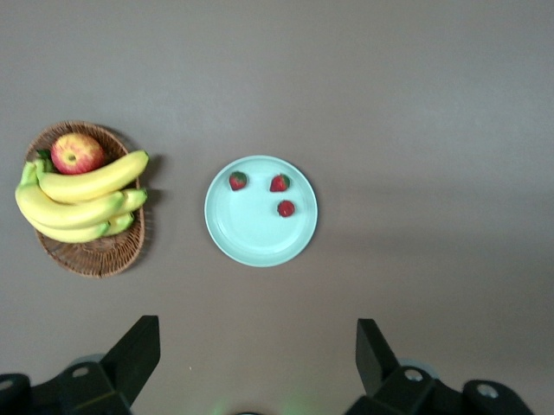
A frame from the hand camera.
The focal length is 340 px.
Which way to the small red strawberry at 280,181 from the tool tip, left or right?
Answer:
right
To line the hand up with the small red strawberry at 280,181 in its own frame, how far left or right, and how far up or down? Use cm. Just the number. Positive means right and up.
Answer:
[1.0, 7.6]
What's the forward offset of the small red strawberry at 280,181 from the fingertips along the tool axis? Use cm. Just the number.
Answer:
41.9
